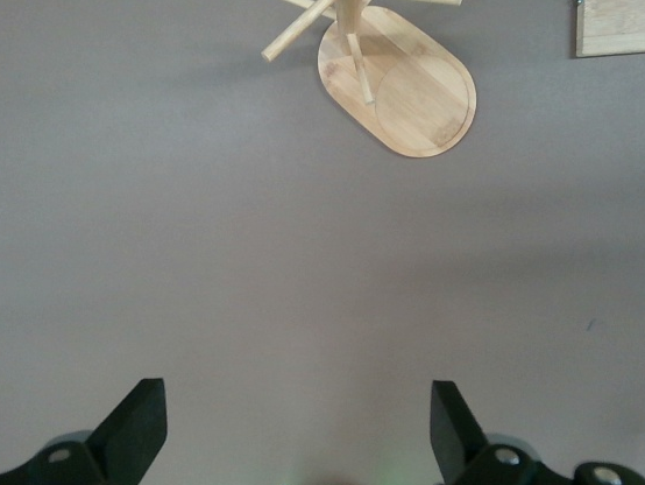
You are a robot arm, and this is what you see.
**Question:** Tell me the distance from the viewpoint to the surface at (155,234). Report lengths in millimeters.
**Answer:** Somewhere near 637 millimeters.

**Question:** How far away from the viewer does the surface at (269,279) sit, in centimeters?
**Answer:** Close to 64.0 centimeters.

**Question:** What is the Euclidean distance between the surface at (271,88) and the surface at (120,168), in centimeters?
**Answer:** roughly 23.7 centimeters

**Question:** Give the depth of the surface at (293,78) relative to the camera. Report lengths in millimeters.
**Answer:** Around 584 millimeters.

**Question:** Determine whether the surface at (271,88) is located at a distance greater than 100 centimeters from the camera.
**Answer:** No

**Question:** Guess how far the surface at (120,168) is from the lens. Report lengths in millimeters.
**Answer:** Maybe 621 millimeters.

